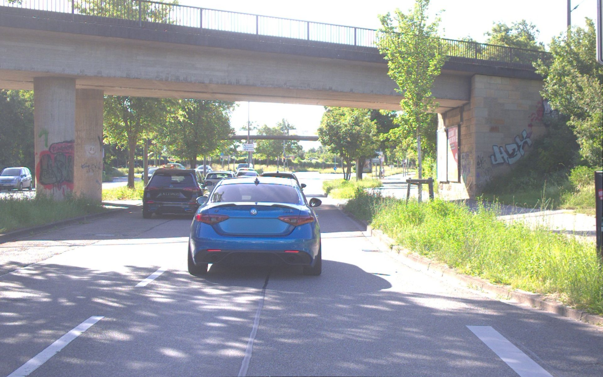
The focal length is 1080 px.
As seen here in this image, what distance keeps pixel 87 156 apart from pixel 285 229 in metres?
28.3

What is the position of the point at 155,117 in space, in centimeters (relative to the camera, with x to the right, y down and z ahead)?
(-754, -348, 5652)

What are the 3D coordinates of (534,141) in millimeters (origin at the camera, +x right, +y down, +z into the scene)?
(10801, -1976, 49530)

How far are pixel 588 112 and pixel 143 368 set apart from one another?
38395 millimetres

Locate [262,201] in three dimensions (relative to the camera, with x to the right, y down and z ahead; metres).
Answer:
(-0.49, 0.22, 14.14)

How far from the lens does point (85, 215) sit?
95.1 ft

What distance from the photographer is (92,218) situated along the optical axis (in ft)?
94.9

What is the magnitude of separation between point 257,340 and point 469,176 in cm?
4275

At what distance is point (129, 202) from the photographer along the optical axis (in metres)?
40.4

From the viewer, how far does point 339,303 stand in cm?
1239

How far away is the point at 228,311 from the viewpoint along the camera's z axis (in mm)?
11479

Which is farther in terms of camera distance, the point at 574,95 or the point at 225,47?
the point at 574,95

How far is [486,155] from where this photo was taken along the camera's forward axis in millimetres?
47282

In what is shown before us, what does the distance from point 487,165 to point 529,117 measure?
378 centimetres

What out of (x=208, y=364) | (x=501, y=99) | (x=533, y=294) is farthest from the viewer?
(x=501, y=99)

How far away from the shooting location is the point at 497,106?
157ft

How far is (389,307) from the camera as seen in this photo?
1209cm

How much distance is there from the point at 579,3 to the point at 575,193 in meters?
35.3

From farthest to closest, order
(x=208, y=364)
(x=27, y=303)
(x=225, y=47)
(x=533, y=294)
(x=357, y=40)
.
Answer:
(x=357, y=40), (x=225, y=47), (x=533, y=294), (x=27, y=303), (x=208, y=364)

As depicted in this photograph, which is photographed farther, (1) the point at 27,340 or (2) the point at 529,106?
(2) the point at 529,106

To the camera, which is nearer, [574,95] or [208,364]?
[208,364]

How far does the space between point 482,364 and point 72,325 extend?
3896mm

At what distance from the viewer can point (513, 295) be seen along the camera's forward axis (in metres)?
13.1
